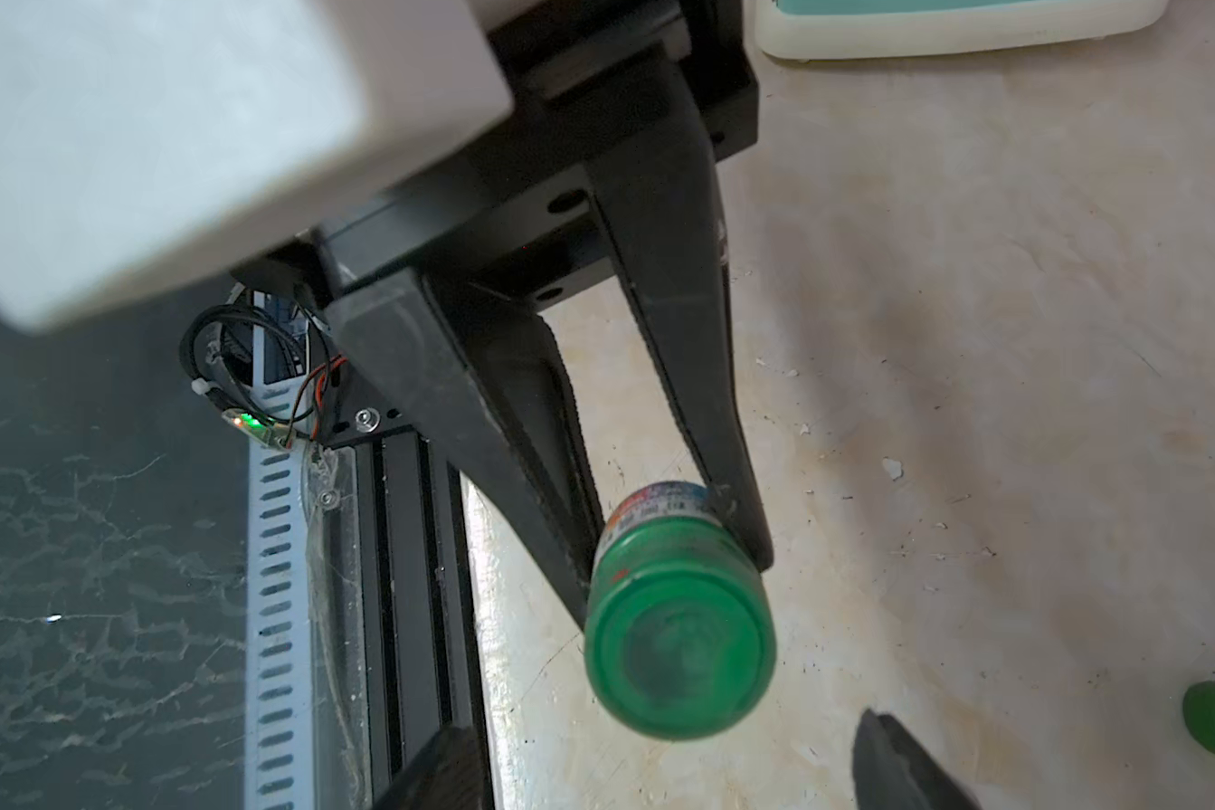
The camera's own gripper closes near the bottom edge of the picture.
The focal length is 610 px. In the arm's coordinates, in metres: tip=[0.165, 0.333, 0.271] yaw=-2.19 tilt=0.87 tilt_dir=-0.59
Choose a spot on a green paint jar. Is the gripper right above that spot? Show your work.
Green paint jar: pixel (680, 625)
Where the gripper would land: (668, 749)
Error right in the image ≈ 0.003 m
Error up in the image ≈ 0.018 m
Image right, in the arm's axes = (cos(yaw), sin(yaw)) = (cos(-2.19), sin(-2.19)) = (-0.580, -0.814)
Image up, in the arm's axes = (-sin(yaw), cos(yaw)) = (0.814, -0.580)
Move = error right · image right + error up · image up = 0.003 · (-0.580, -0.814) + 0.018 · (0.814, -0.580) = (0.013, -0.013) m
New position = tip + move = (0.165, 0.333) + (0.013, -0.013) = (0.178, 0.320) m
Length of the move = √(0.013² + (-0.013)²) = 0.018 m
Lined up (within 0.02 m)? 0.018 < 0.02, so yes
